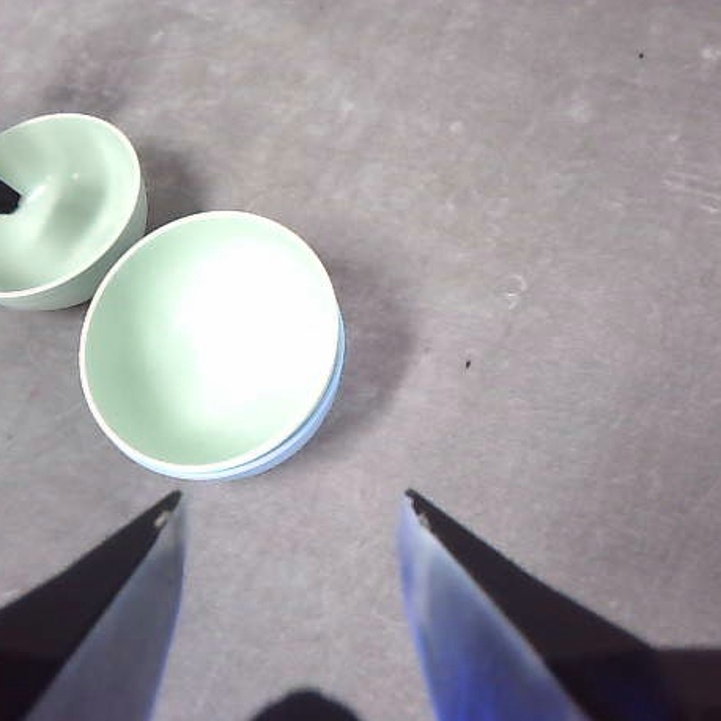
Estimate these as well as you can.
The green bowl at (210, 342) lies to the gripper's left.
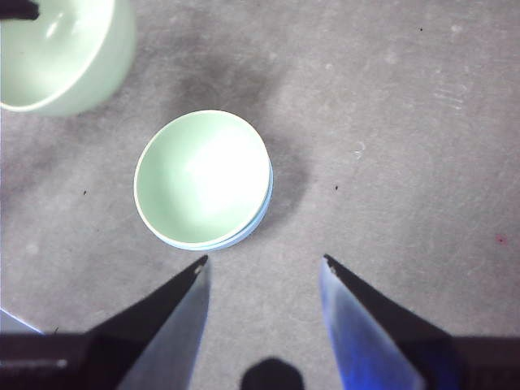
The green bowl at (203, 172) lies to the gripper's left.
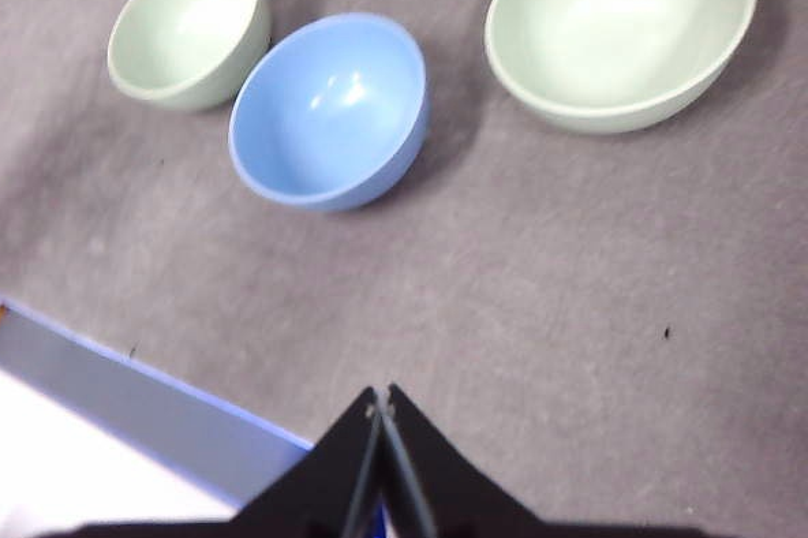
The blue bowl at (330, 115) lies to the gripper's left.
